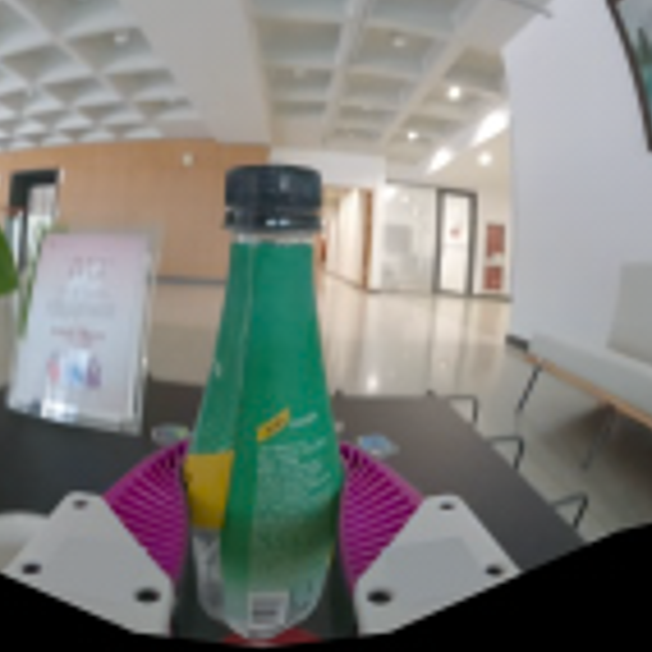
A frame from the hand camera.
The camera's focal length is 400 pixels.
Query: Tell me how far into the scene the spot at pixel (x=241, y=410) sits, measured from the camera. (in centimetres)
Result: 10.5
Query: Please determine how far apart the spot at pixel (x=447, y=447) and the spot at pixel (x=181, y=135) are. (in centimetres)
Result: 700.7
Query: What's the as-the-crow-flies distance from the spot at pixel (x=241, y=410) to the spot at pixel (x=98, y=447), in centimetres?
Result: 49.2
